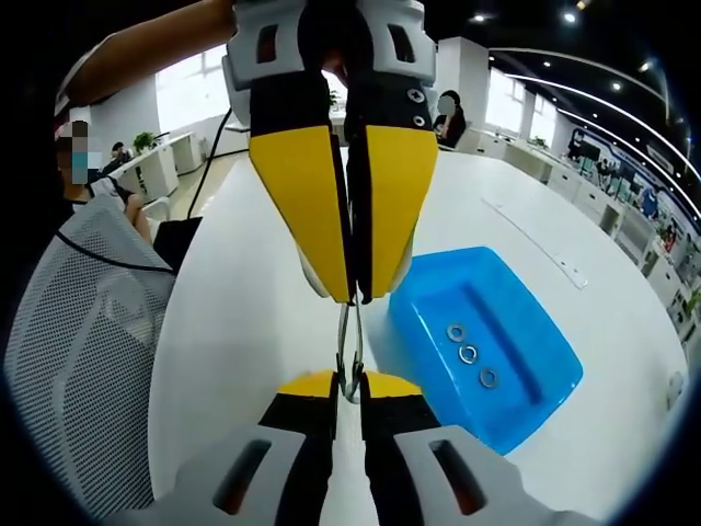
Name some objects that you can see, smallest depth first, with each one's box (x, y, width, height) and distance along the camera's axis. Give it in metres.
- metal ring: [406, 88, 19, 15], 0.055 m
- metal ring: [479, 368, 18, 21], 0.159 m
- metal ring: [459, 345, 19, 20], 0.174 m
- blue plastic tray: [390, 248, 193, 207], 0.177 m
- metal ring: [447, 323, 19, 20], 0.199 m

